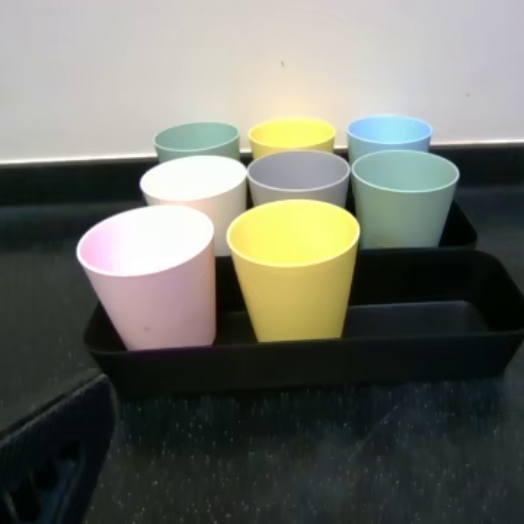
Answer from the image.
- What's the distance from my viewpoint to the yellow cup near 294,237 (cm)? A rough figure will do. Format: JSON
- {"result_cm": 30}
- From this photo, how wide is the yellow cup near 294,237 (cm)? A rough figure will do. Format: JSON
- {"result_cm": 6}
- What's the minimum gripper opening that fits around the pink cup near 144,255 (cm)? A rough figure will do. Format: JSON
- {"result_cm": 7}
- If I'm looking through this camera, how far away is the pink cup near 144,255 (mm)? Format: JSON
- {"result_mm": 290}
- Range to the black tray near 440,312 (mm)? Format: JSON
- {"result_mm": 346}
